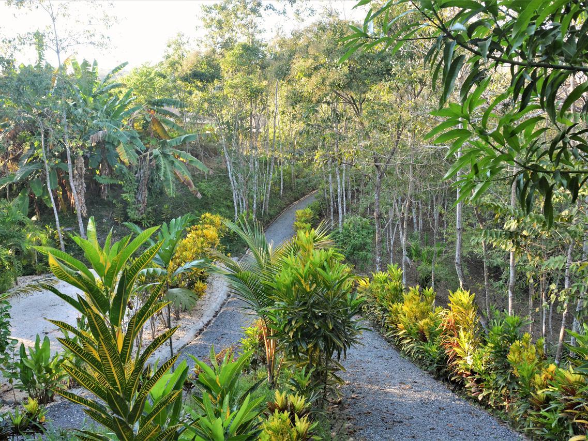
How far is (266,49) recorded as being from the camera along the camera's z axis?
17206 millimetres

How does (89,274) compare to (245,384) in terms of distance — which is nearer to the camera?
(89,274)

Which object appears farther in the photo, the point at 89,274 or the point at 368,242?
the point at 368,242

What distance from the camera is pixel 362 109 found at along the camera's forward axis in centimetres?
1080

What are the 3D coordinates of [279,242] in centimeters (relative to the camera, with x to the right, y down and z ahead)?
(-60, 89, 1642)

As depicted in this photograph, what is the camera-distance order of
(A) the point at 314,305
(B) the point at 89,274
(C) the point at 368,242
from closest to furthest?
(B) the point at 89,274, (A) the point at 314,305, (C) the point at 368,242

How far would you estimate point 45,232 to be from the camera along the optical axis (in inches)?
485

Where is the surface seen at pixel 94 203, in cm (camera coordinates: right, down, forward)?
(-826, -71, 1696)

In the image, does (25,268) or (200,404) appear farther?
(25,268)

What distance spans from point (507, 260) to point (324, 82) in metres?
7.78

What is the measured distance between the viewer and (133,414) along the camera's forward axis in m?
2.29

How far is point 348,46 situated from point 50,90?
1349cm

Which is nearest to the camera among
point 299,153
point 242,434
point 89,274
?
point 89,274

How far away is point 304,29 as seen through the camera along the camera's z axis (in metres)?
14.5

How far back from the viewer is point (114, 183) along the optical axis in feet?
55.0

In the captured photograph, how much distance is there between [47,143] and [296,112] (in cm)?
833

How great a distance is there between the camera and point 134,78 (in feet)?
64.9

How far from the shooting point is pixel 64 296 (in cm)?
216

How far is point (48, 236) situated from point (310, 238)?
10.9m

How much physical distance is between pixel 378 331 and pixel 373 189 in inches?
424

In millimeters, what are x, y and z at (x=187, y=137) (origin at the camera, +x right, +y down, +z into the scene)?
(-4247, -3337, 16424)

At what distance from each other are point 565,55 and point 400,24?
8.75 meters

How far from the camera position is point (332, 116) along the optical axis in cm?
1272
